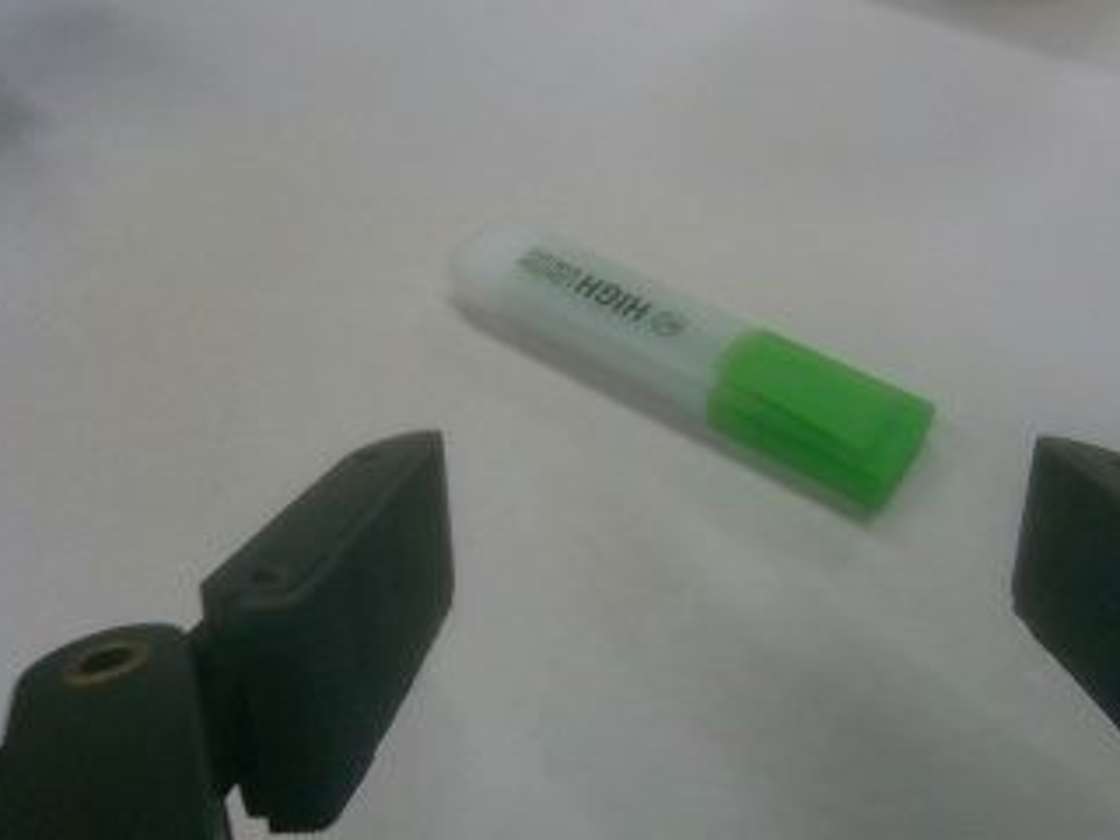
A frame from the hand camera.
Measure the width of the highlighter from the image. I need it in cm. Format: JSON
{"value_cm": 2.4}
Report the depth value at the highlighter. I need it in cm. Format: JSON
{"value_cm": 16.5}
